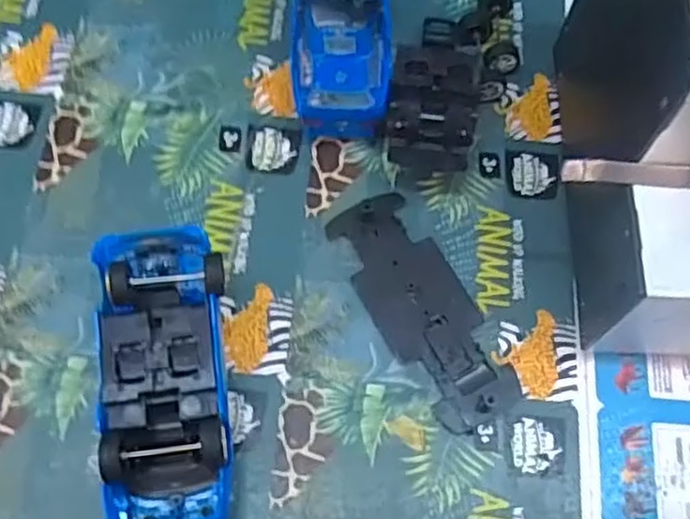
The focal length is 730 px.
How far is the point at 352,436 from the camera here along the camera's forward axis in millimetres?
336

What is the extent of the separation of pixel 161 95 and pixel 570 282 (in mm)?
241

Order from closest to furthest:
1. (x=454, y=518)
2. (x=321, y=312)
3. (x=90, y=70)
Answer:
(x=454, y=518) → (x=321, y=312) → (x=90, y=70)

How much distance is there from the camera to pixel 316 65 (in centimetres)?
41.7

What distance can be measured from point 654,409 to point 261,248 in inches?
8.16

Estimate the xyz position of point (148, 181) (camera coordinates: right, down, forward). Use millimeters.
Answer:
(-102, -40, 388)

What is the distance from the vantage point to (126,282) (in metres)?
0.317

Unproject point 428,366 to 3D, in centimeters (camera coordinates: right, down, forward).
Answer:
(4.0, 5.1, 34.7)

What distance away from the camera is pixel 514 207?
388 mm

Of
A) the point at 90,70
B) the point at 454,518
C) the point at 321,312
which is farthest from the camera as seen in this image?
the point at 90,70

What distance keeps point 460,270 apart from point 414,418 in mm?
79

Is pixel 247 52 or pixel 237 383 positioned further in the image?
pixel 247 52

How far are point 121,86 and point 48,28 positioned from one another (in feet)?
0.191

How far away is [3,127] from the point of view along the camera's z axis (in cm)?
39.7

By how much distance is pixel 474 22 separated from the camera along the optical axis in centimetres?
41.8

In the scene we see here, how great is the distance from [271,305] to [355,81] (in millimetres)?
140

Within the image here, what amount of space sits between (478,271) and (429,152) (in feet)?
0.216

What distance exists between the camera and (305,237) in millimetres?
376

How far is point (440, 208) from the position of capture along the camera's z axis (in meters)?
0.385

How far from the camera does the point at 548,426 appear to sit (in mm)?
341

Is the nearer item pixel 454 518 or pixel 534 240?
pixel 454 518

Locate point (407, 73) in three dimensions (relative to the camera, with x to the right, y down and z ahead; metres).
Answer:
(0.033, -0.096, 0.384)

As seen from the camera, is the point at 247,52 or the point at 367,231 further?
the point at 247,52
